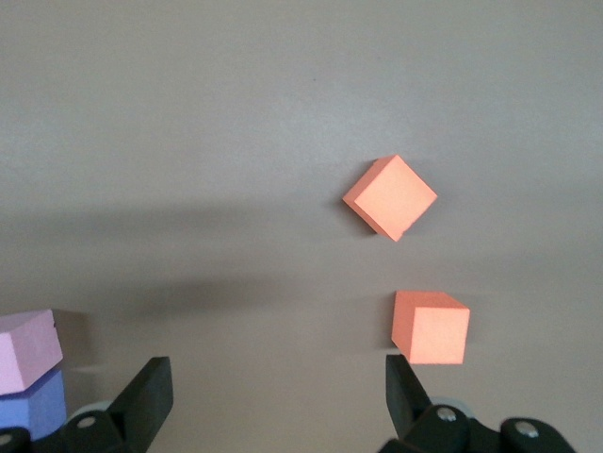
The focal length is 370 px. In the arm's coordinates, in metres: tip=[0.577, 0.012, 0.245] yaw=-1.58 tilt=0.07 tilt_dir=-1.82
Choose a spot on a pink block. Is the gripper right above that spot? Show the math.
Pink block: pixel (30, 348)
Spot straight below the gripper: (275, 251)
Gap right in the picture ≈ -0.245 m
Gap up in the picture ≈ -0.083 m
Picture right, in the arm's axes = (cos(yaw), sin(yaw)) = (cos(-1.58), sin(-1.58)) = (-0.009, -1.000)
Picture up, in the arm's axes = (-sin(yaw), cos(yaw)) = (1.000, -0.009)
Move = gap right · picture right + gap up · picture up = -0.245 · (-0.009, -1.000) + (-0.083) · (1.000, -0.009) = (-0.081, 0.246) m
New position = tip + move = (0.577, 0.012) + (-0.081, 0.246) = (0.496, 0.258) m
Distance to move = √((-0.081)² + 0.246²) = 0.259 m
Lined up (within 0.02 m)? 0.259 ≥ 0.02, so no
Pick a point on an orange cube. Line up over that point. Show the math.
Orange cube: pixel (430, 320)
Spot straight below the gripper: (275, 251)
Gap right in the picture ≈ 0.158 m
Gap up in the picture ≈ -0.066 m
Picture right, in the arm's axes = (cos(yaw), sin(yaw)) = (cos(-1.58), sin(-1.58)) = (-0.009, -1.000)
Picture up, in the arm's axes = (-sin(yaw), cos(yaw)) = (1.000, -0.009)
Move = gap right · picture right + gap up · picture up = 0.158 · (-0.009, -1.000) + (-0.066) · (1.000, -0.009) = (-0.067, -0.157) m
New position = tip + move = (0.577, 0.012) + (-0.067, -0.157) = (0.510, -0.145) m
Distance to move = √((-0.067)² + (-0.157)²) = 0.171 m
Lined up before the move (within 0.02 m)? 0.171 ≥ 0.02, so no
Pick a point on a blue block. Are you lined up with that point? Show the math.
Blue block: pixel (36, 410)
Spot straight below the gripper: (275, 251)
Gap right in the picture ≈ -0.245 m
Gap up in the picture ≈ -0.147 m
Picture right, in the arm's axes = (cos(yaw), sin(yaw)) = (cos(-1.58), sin(-1.58)) = (-0.009, -1.000)
Picture up, in the arm's axes = (-sin(yaw), cos(yaw)) = (1.000, -0.009)
Move = gap right · picture right + gap up · picture up = -0.245 · (-0.009, -1.000) + (-0.147) · (1.000, -0.009) = (-0.145, 0.246) m
New position = tip + move = (0.577, 0.012) + (-0.145, 0.246) = (0.432, 0.258) m
Distance to move = √((-0.145)² + 0.246²) = 0.286 m
Lined up (within 0.02 m)? 0.286 ≥ 0.02, so no
